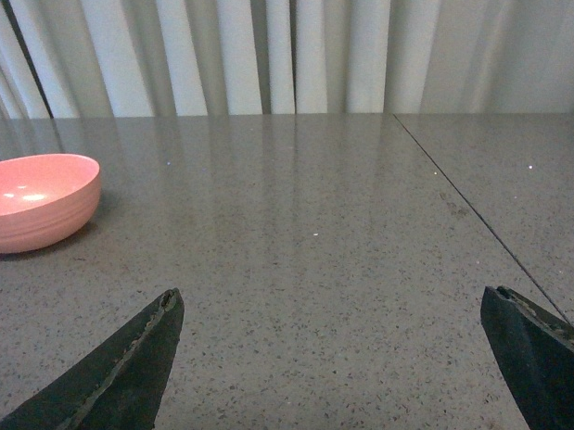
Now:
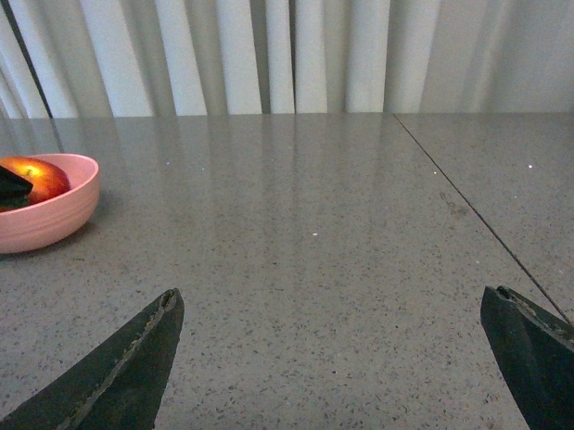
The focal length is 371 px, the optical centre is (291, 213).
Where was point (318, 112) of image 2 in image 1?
[318, 113]
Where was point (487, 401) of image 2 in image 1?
[487, 401]
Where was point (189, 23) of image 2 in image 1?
[190, 23]
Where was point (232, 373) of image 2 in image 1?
[233, 372]
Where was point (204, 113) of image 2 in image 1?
[205, 113]
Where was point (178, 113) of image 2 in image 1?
[179, 113]
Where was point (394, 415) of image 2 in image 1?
[395, 415]
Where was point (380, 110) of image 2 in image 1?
[381, 111]
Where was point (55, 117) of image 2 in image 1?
[55, 117]
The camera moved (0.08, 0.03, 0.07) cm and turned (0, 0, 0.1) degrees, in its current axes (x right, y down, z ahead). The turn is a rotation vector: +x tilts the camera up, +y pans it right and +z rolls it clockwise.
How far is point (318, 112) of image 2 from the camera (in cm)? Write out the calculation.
Match in image 1: (318, 113)
Lens distortion: small
Without the rotation = (318, 113) rotated by (0, 0, -0.1) degrees = (318, 113)
Shift in y = 113 − 112 = 1 px, too small to triangulate
Depth by eye ≈ 73.1 cm
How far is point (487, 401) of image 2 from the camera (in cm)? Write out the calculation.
Match in image 1: (487, 401)
Lens distortion: small
Without the rotation = (487, 401) rotated by (0, 0, -0.1) degrees = (487, 401)
Shift in x = 487 − 487 = 0 px, too small to triangulate
Depth by eye ≈ 20.7 cm
